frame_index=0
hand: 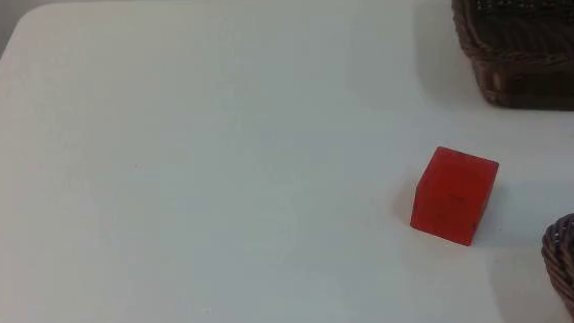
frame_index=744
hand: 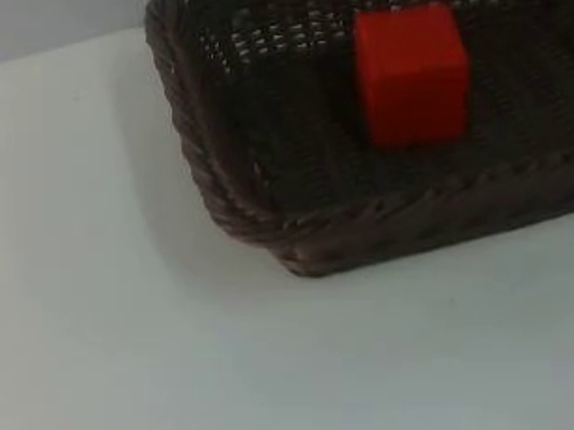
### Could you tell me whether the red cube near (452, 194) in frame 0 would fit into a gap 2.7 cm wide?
no

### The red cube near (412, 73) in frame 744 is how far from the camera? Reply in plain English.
Roughly 56.1 cm from the viewpoint.

